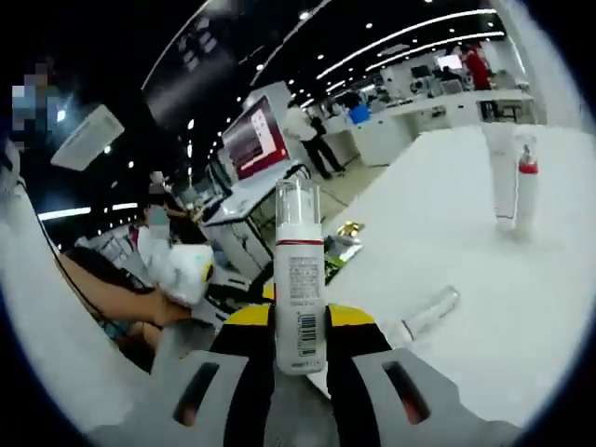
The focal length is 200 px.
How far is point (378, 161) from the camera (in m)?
2.85
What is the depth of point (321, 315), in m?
0.10
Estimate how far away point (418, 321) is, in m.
0.20
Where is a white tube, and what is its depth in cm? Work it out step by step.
Location: (299, 270)
Edges: (275, 277), (323, 276)
Apparent size = √((323 - 275)² + (277 - 276)²) = 48 px
Actual size ≈ 2.7 cm
Depth = focal length × actual size / apparent size = 200 × 2.7 / 48 = 11.2 cm
